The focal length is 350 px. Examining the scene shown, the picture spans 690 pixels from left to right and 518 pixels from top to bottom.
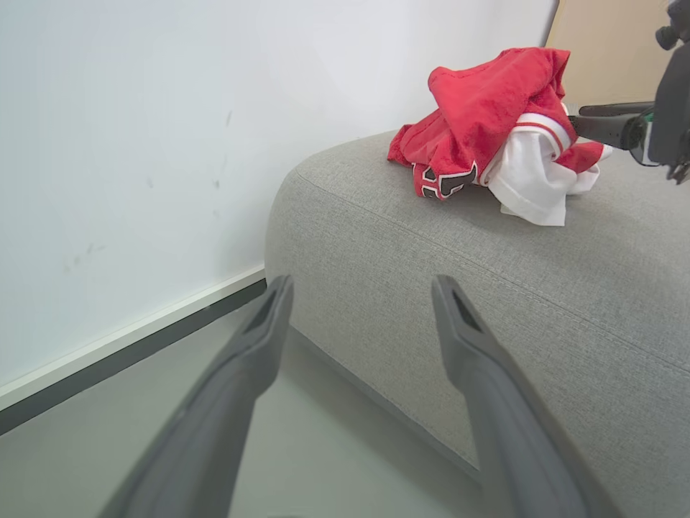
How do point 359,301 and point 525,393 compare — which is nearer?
point 525,393

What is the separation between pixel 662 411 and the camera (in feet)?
0.808

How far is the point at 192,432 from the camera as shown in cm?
6.3

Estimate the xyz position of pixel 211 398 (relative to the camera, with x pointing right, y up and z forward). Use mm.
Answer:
(-27, -28, 70)

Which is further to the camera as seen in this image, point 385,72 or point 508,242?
point 385,72

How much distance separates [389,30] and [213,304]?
60.7 cm

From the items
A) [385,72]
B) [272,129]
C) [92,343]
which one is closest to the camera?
[92,343]

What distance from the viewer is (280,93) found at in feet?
1.807

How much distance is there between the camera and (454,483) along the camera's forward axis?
0.454 m

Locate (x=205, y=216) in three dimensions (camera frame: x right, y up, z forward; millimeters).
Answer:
(-212, 66, 543)

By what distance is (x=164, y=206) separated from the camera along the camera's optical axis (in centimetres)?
49.0

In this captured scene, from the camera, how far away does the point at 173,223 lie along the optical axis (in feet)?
1.673

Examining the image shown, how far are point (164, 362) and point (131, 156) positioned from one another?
0.316 m

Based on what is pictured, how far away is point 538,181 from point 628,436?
0.225m

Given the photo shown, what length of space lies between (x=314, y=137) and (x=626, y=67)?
1.122 m

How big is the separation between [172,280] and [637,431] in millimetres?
590

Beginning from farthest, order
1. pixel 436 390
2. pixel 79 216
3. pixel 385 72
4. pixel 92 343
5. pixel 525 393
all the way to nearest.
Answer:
pixel 385 72, pixel 92 343, pixel 79 216, pixel 436 390, pixel 525 393

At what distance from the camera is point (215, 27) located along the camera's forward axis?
443mm

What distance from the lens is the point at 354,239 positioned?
1.271 feet

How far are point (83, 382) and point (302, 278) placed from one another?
36.0 cm

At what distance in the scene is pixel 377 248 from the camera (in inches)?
14.67

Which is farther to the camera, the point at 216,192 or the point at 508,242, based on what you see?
the point at 216,192

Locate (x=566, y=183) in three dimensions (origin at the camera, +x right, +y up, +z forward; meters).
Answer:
(0.209, 0.071, 0.318)
